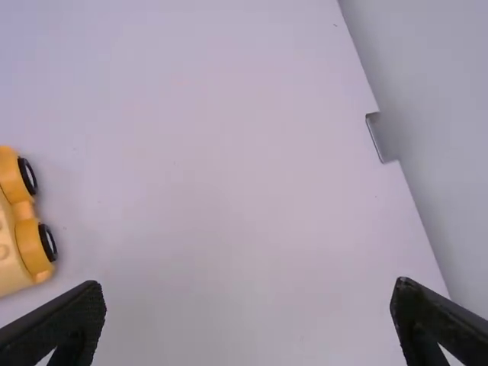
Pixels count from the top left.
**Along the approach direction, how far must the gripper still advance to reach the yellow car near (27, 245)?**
About 78 millimetres

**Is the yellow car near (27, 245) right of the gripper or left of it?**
Left

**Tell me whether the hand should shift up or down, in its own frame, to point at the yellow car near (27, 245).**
Down

